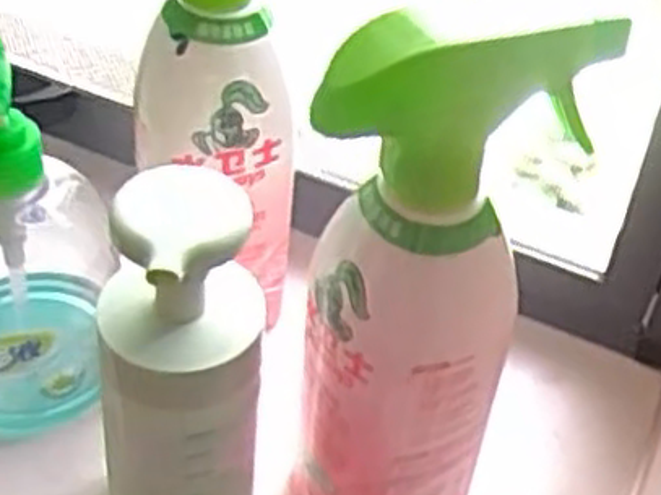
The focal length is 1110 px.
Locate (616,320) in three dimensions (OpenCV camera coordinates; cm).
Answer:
(13.7, 3.5, 52.7)

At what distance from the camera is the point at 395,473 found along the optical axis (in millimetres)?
400

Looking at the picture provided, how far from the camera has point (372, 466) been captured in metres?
0.398

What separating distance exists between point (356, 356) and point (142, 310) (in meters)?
0.074

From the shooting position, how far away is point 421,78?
309 mm

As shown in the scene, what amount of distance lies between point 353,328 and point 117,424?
0.302ft

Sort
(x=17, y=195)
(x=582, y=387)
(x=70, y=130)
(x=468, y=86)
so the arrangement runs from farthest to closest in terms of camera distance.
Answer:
(x=70, y=130)
(x=582, y=387)
(x=17, y=195)
(x=468, y=86)

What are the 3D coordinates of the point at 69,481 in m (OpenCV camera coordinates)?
(-0.107, 0.095, 0.463)

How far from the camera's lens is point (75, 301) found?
1.730 ft

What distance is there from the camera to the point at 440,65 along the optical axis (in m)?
0.308

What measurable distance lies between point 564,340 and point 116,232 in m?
0.269

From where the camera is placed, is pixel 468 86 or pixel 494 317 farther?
pixel 494 317

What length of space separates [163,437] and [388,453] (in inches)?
3.10

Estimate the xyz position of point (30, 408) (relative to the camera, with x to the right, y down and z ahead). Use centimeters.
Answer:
(-12.7, 6.8, 47.8)

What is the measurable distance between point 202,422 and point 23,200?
0.114 metres

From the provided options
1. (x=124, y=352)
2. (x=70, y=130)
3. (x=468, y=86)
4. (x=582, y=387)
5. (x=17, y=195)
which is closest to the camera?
(x=468, y=86)

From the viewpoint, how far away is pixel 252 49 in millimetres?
429

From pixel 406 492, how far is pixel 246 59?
0.177 meters

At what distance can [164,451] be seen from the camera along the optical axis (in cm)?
39.1

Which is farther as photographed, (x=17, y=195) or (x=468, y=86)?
(x=17, y=195)

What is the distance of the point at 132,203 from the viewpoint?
0.355 metres

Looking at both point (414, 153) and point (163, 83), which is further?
point (163, 83)

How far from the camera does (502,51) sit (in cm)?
31.1
